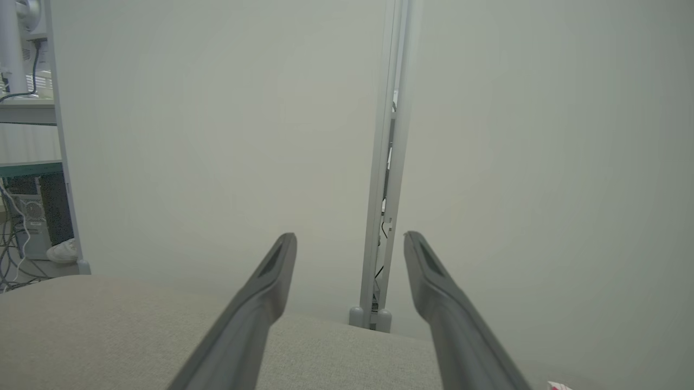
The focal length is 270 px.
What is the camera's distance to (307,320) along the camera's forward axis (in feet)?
1.52

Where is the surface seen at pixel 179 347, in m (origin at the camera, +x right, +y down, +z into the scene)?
(-0.234, 0.184, 0.367)

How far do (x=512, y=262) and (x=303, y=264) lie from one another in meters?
0.51

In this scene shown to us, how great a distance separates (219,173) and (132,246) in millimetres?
397

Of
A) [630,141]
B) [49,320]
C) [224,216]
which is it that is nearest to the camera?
[49,320]

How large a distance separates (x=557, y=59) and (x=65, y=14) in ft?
4.16

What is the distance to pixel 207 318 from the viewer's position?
0.45 metres

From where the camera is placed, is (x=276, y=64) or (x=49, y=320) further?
(x=276, y=64)

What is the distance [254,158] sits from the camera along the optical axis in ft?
2.29

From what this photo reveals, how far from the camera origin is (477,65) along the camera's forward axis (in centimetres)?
56.8

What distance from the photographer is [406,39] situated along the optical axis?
0.59 metres

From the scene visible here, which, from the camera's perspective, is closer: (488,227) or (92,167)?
(488,227)

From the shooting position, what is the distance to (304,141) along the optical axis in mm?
670

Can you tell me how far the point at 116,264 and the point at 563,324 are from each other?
4.202ft

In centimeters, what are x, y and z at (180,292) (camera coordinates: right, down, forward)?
(-34.0, 15.7, 53.9)

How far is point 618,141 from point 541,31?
0.28 metres

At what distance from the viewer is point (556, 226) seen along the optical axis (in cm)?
58.1

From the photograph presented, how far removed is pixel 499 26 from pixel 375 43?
260 millimetres

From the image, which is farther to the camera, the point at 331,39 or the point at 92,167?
the point at 92,167

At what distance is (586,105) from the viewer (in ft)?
1.74

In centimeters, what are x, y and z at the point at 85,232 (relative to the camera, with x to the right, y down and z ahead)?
(-85.2, 5.3, 84.2)

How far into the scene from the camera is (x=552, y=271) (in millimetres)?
598

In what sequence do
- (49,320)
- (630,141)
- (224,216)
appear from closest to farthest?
1. (49,320)
2. (630,141)
3. (224,216)
